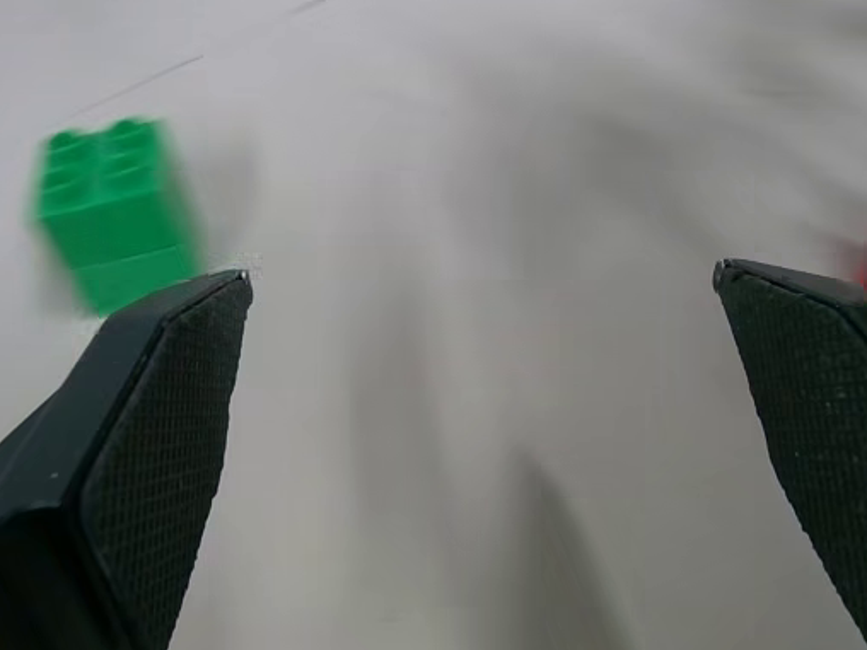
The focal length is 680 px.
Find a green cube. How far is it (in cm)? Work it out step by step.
Pixel: (116, 210)
Edge pixels: (43, 238), (180, 190)
Size in the image = √((180 - 43)² + (238 - 190)²) = 145 px
Physical size ≈ 3.3 cm
Depth = focal length · physical size / size in the image = 680 · 3.3 / 145 = 15.5 cm
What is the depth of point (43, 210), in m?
0.156
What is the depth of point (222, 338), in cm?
8.9
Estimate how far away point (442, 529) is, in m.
0.135
